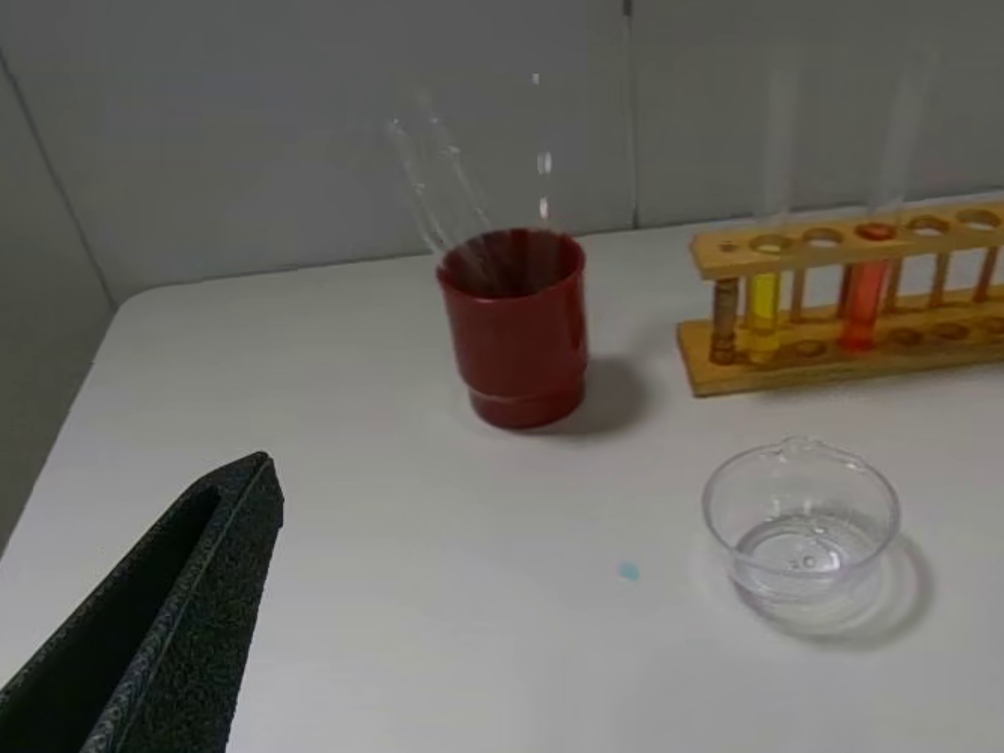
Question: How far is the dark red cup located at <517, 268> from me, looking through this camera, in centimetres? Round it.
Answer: Roughly 56 centimetres.

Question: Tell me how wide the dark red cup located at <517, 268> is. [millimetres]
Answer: Roughly 72 millimetres.

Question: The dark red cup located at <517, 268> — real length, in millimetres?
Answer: Roughly 114 millimetres.

